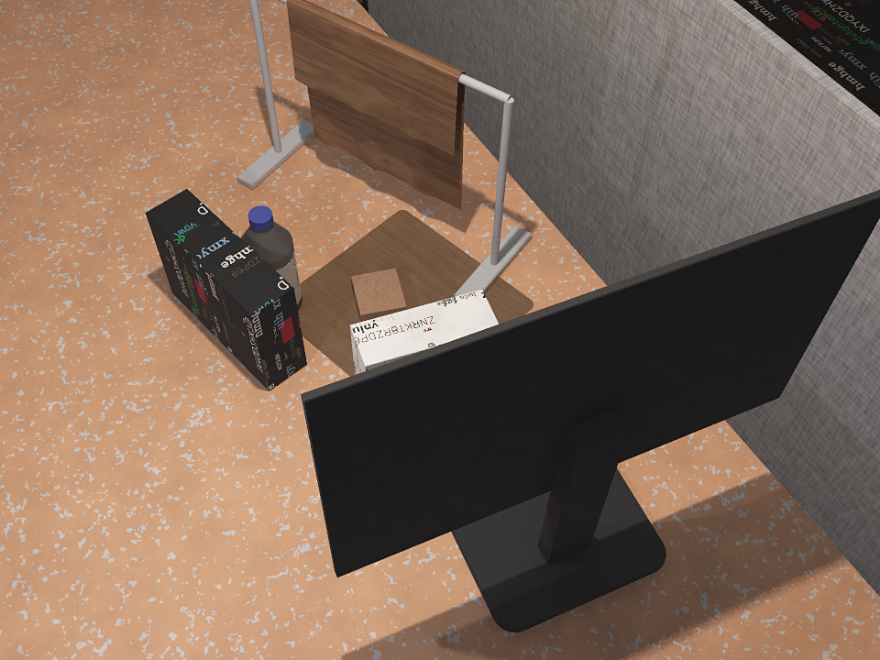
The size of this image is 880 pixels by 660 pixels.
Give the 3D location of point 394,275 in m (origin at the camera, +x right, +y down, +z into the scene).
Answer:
(-0.063, -0.076, 1.328)

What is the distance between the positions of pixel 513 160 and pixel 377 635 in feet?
3.99

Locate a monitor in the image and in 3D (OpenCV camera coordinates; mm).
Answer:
[569,415], at (119, 79, 882)

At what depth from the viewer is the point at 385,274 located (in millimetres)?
1328

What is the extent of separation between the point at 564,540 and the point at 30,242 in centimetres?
88.0

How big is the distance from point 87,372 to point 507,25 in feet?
3.39

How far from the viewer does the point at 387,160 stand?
1.37m

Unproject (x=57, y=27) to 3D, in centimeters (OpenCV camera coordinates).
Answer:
(-67.3, -53.2, 168.7)

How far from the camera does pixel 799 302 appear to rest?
0.90m

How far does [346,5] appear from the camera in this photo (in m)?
1.74

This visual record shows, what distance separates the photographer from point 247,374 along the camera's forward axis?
1.26 metres

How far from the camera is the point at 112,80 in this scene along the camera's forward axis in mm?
1606

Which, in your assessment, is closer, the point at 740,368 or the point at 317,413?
the point at 317,413

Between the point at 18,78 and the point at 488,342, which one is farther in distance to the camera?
the point at 18,78

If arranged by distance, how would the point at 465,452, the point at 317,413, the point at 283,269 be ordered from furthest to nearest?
the point at 283,269, the point at 465,452, the point at 317,413

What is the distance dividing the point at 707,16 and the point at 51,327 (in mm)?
997

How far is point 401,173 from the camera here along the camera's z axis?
4.497 feet

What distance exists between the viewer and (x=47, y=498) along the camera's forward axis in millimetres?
1151
